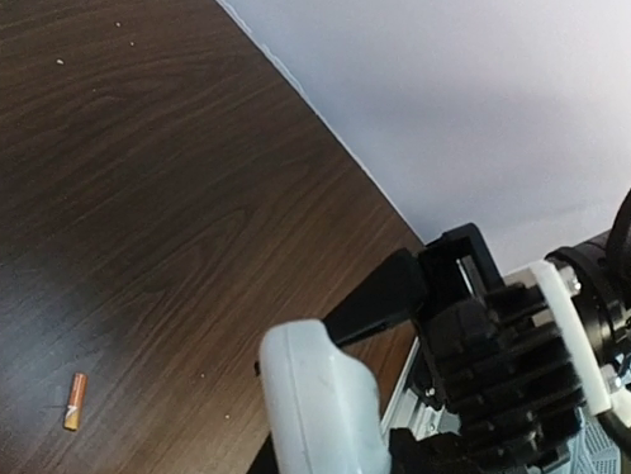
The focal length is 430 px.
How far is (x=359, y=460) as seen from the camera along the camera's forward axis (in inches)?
2.69

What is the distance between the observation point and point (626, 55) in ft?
1.470

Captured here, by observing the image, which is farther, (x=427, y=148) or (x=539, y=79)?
(x=427, y=148)

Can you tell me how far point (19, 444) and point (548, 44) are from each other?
730 millimetres

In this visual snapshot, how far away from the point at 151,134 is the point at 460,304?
0.390 metres

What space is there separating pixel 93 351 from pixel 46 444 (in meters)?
0.084

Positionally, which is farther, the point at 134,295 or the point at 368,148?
the point at 368,148

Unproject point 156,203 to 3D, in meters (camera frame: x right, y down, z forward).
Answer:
(-0.156, -0.032, 0.398)

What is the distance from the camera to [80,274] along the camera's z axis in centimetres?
31.9

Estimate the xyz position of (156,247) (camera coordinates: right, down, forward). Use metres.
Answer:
(-0.148, 0.010, 0.378)

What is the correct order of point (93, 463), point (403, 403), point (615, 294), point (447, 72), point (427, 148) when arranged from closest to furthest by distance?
point (615, 294) → point (93, 463) → point (403, 403) → point (447, 72) → point (427, 148)

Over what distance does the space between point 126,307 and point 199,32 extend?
41.5 cm

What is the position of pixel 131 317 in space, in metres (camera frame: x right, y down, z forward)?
(-0.156, 0.068, 0.334)

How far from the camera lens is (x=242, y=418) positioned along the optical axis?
0.357 m

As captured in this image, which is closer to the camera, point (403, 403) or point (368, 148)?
point (403, 403)

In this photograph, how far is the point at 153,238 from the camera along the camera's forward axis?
0.380m

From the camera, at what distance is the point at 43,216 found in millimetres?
315

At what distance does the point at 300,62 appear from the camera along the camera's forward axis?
68.3 centimetres

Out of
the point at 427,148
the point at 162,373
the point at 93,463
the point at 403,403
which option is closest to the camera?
the point at 93,463

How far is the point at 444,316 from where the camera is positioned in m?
0.139

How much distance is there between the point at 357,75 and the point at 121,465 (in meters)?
0.616

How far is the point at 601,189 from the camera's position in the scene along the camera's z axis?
558 mm

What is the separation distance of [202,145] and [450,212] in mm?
433
